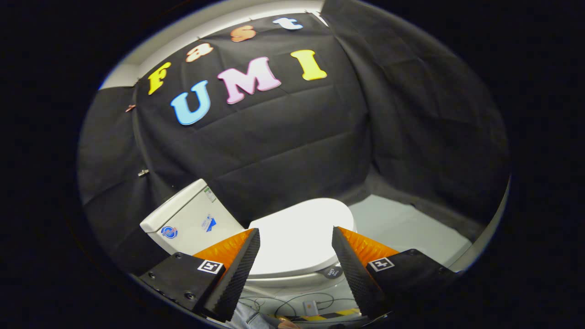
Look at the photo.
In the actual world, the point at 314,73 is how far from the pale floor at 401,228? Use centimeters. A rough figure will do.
101 cm or so.
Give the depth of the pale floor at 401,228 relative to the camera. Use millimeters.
Around 425 mm.
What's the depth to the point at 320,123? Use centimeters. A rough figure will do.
Roughly 80 cm.
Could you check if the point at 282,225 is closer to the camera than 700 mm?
yes
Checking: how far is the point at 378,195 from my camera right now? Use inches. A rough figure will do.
29 in or so.
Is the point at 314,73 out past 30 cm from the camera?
yes
